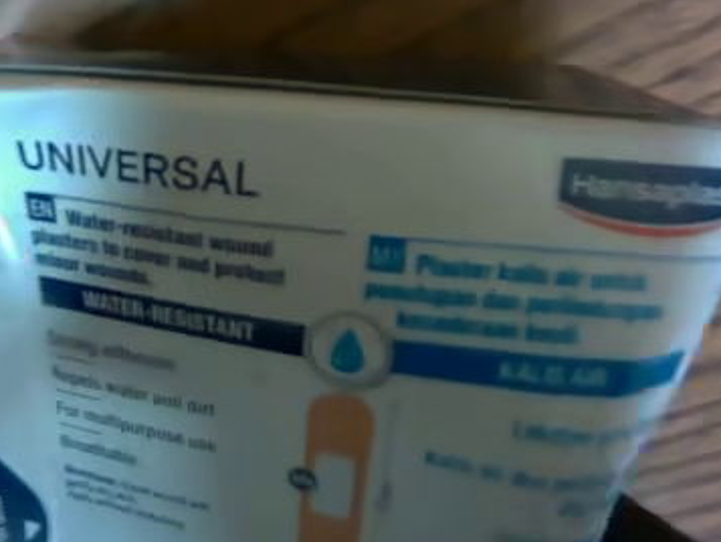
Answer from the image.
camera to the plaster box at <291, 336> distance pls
57 millimeters
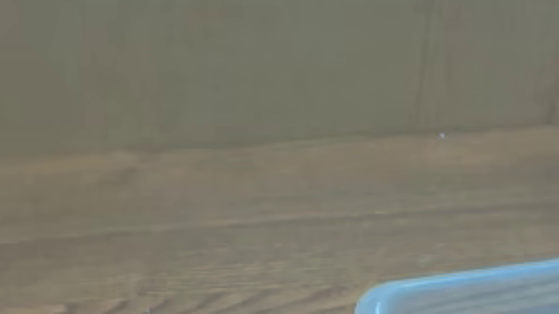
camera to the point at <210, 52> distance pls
590 millimeters
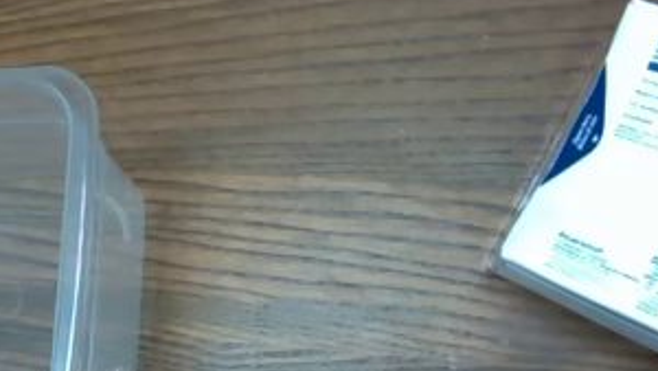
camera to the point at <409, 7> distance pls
333 millimeters
